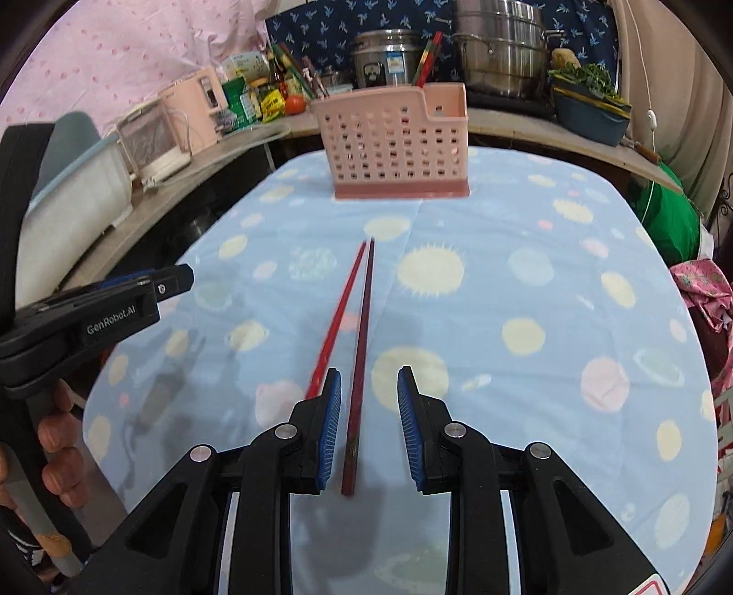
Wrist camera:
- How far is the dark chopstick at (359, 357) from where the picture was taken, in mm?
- about 207 mm
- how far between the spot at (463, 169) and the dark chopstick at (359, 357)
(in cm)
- about 26.4 cm
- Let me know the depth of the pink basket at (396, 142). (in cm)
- about 29.4 cm
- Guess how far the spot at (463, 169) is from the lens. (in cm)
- about 31.0 cm
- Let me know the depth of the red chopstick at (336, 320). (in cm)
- about 23.2 cm
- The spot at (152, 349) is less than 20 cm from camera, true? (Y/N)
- N
